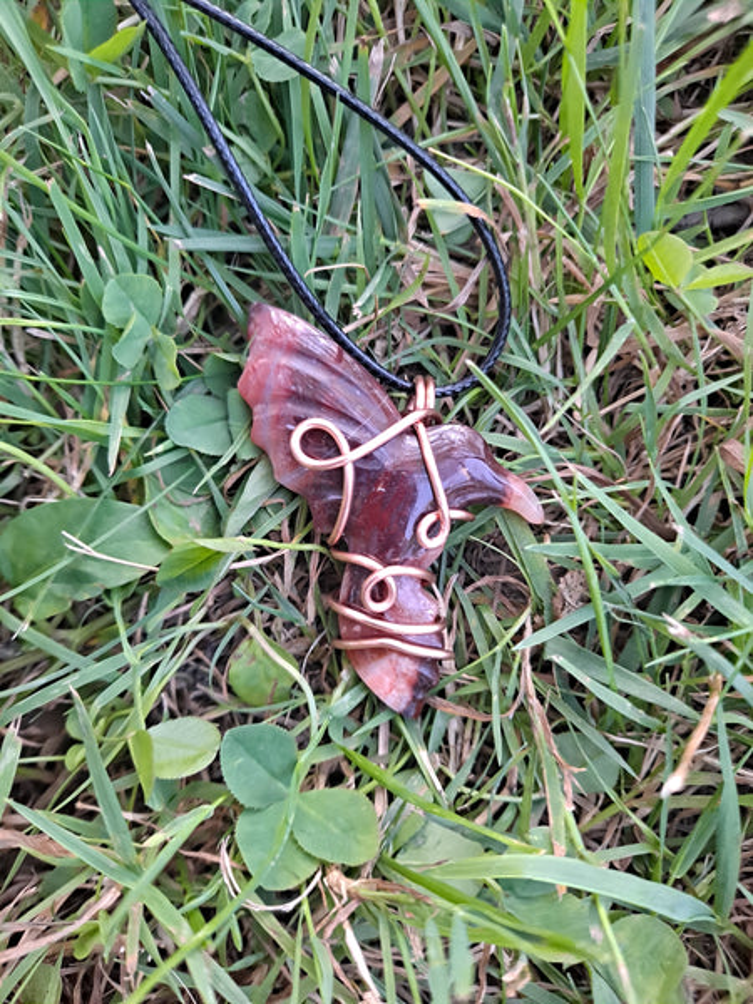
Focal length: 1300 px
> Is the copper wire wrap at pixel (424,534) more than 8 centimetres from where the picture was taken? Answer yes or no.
yes
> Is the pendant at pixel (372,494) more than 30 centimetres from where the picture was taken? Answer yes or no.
no
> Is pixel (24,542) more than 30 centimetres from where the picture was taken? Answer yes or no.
no
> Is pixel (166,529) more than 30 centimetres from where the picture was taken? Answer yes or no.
no
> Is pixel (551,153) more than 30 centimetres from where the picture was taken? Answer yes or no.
no
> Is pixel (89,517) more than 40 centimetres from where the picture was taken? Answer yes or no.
no
